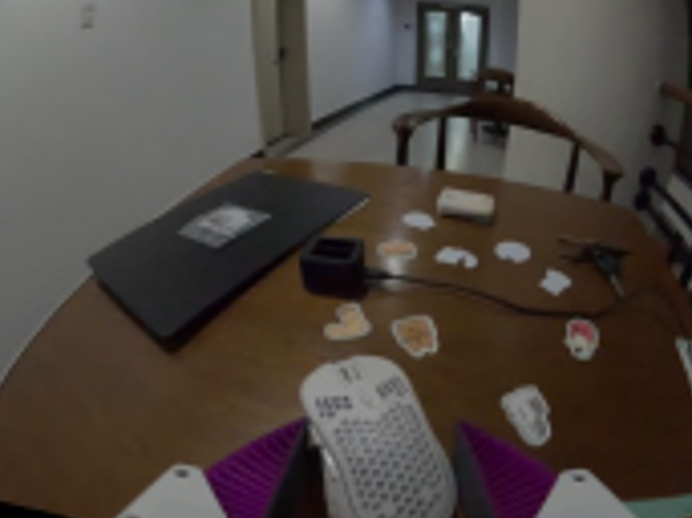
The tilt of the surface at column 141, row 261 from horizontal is 3 degrees.
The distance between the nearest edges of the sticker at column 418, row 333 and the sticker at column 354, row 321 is 0.018 m.
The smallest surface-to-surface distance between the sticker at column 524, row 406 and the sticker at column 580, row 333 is 0.053 m.
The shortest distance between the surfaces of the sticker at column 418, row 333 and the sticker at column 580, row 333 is 0.110 m.
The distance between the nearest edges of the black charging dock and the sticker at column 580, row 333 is 0.178 m.
